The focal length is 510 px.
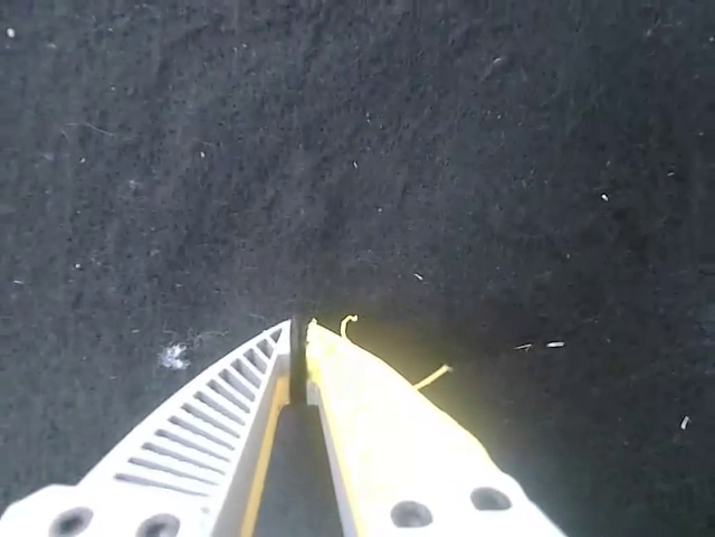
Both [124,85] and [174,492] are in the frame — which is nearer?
[174,492]

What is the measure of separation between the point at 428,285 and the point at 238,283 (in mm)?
50

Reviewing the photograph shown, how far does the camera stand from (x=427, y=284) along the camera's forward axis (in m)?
0.133

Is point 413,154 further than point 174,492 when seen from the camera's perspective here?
Yes

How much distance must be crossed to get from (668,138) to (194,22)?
0.130 m

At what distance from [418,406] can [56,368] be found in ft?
0.315

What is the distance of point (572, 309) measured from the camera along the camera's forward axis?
5.22 inches

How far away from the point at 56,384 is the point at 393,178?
0.338ft

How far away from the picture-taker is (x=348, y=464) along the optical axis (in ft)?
0.272

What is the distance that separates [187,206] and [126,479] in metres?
0.075

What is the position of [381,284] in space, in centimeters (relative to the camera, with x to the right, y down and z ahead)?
(1.0, 0.6, 13.3)

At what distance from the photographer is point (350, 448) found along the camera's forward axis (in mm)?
86

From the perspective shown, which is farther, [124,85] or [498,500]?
[124,85]

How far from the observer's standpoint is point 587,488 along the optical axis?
130 millimetres

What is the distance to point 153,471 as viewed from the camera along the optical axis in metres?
0.077

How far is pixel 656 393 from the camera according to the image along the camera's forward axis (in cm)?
13.1

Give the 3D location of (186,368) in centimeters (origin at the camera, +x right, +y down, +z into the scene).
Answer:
(-4.1, 2.8, 13.2)

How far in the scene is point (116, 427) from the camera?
0.433 feet

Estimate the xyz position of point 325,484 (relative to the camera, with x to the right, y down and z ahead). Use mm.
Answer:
(-5, 57, 131)

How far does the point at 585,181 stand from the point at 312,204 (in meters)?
0.072

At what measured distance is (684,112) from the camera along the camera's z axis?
13.6 cm
